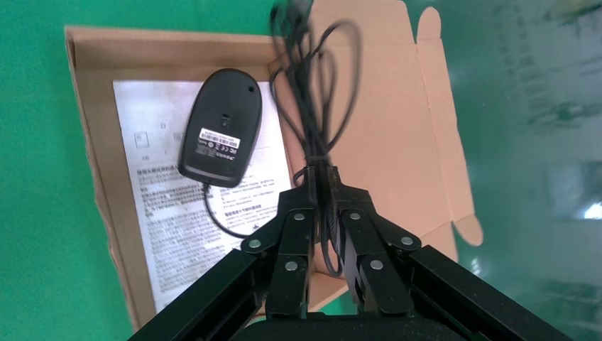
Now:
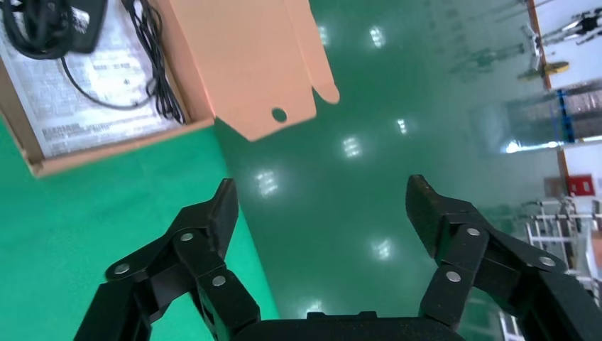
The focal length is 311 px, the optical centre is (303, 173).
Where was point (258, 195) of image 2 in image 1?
out of view
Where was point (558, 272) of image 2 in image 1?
on the gripper
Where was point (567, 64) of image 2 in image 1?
out of view
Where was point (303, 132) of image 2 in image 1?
hidden
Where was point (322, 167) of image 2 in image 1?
hidden
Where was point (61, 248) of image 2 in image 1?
out of view
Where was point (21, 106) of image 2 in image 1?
[143, 275]
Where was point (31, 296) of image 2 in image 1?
out of view
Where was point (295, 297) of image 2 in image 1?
out of view
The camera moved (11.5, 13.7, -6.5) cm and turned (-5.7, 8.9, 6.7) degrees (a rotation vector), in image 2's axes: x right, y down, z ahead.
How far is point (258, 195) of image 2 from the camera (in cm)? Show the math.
In image 1: out of view, so can't triangulate
Estimated depth ≈ 47.5 cm
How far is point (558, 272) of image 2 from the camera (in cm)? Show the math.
In image 1: it moves with the camera, so can't triangulate
Estimated depth ≈ 8.9 cm
